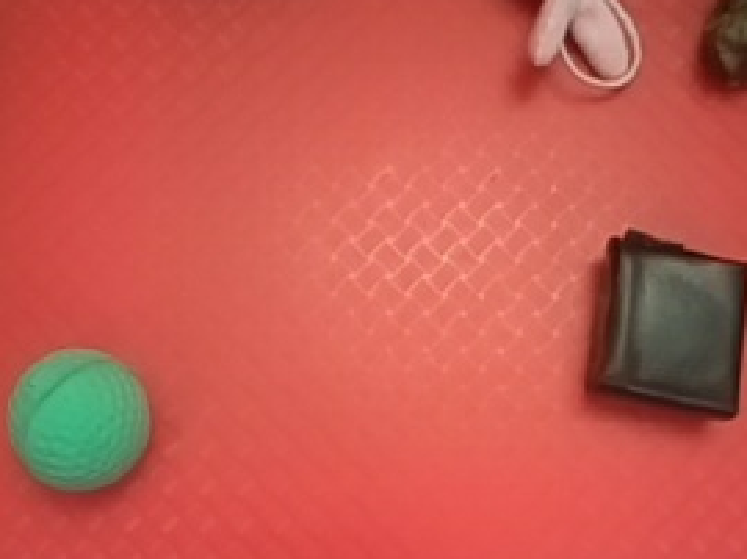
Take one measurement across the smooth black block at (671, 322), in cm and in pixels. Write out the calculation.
Real size ≈ 4.6 cm
Endpoints: (599, 311), (742, 334)
Size in the image = √((742 - 599)² + (334 - 311)²) = 145 px
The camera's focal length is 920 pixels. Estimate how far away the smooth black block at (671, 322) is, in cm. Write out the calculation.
Depth = focal length · real size / size in the image = 920 · 4.6 / 145 = 29.2 cm
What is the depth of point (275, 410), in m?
0.297
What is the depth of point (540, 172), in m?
0.306
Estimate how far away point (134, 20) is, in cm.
30.7
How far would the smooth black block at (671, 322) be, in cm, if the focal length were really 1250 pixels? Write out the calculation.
Depth = focal length · real size / size in the image = 1250 · 4.6 / 145 = 39.7 cm
